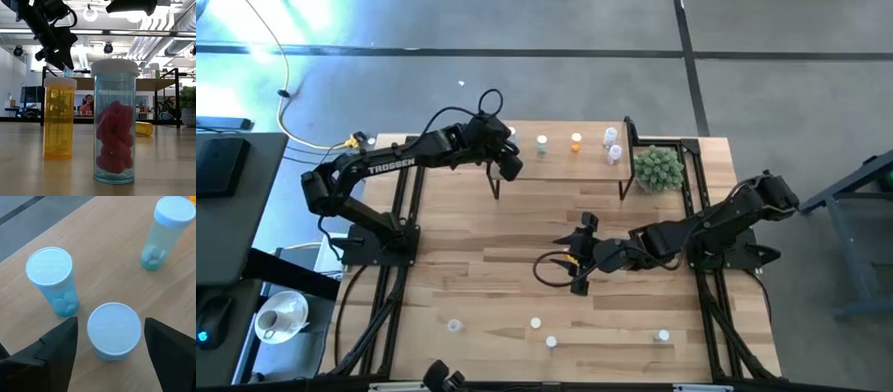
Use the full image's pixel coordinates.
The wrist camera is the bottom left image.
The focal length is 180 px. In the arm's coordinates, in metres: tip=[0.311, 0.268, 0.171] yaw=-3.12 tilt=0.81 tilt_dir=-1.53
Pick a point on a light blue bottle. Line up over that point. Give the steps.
Light blue bottle: pixel (114, 331)
Spot straight below the gripper: (115, 326)
Gap right in the picture ≈ -0.002 m
Gap up in the picture ≈ -0.010 m
Picture right, in the arm's axes = (cos(yaw), sin(yaw)) = (cos(-3.12), sin(-3.12)) = (-1.000, -0.022)
Picture up, in the arm's axes = (-sin(yaw), cos(yaw)) = (0.022, -1.000)
Move = gap right * picture right + gap up * picture up = -0.002 * (-1.000, -0.022) + (-0.010) * (0.022, -1.000) = (0.002, 0.010) m
Goal = tip + move = (0.311, 0.268) + (0.002, 0.010) = (0.313, 0.278) m
Length of the move = sqrt(0.002^2 + 0.010^2) = 0.010 m
Lined up already (within 0.02 m)? 0.010 < 0.02, so yes
